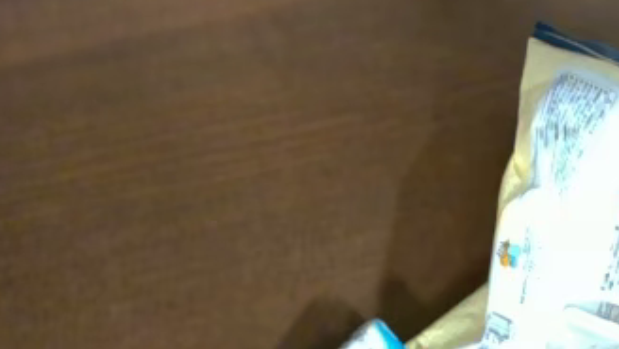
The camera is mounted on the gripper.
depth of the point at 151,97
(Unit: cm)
About 37.9 cm.
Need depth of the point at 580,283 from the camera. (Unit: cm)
About 32.1 cm.
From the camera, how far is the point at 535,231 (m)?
About 0.315 m.
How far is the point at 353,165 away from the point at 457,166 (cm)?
About 6.4 cm.
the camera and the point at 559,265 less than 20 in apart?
Yes.
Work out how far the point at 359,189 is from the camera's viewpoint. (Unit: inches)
About 14.4 in.
